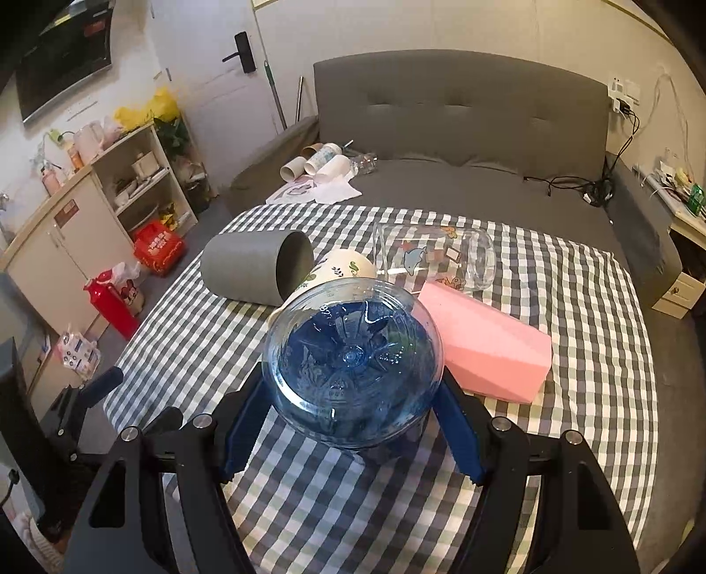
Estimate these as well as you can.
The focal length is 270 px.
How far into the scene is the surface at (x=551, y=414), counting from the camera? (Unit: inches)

5.7

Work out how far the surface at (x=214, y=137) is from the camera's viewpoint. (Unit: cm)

139.5

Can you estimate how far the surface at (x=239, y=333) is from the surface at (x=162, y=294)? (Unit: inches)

50.0

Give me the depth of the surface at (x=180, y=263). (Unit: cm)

131.3

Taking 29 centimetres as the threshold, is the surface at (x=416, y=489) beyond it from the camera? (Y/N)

N

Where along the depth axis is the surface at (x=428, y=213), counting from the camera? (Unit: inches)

12.6

